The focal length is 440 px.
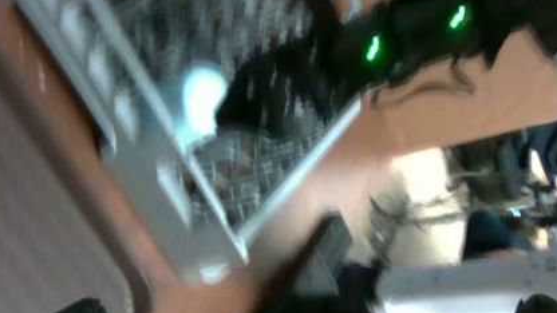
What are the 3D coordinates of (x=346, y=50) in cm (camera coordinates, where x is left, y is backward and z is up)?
(-4.8, -30.2, 7.4)

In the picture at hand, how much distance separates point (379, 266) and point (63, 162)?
33.8 cm

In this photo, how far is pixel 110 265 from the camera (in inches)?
16.07

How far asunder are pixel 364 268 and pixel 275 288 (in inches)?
5.48

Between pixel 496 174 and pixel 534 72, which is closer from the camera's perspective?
pixel 534 72

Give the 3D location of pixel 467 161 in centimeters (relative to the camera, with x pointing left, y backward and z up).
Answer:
(-147.1, -327.3, -3.6)

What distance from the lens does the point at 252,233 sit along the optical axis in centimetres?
52.0

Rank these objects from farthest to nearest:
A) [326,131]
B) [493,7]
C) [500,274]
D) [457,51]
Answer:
[326,131], [500,274], [457,51], [493,7]

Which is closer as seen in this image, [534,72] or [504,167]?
[534,72]

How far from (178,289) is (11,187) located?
18.8 cm

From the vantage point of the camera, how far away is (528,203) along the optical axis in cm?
216.2

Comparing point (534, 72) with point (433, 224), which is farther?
point (433, 224)

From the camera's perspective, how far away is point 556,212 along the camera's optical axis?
6.764 feet

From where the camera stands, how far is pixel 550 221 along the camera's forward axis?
2.06 metres

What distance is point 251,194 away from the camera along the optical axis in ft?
1.77

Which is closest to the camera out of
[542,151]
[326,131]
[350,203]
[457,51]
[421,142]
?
[457,51]

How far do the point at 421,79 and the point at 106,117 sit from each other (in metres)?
0.67

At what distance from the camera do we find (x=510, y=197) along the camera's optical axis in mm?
2973

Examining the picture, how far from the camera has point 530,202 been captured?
2.16 m

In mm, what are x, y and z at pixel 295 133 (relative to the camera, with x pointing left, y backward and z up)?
(-13, -313, 17)

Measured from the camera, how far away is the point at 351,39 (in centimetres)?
30.1

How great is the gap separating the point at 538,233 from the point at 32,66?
2.32m

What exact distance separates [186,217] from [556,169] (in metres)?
3.06
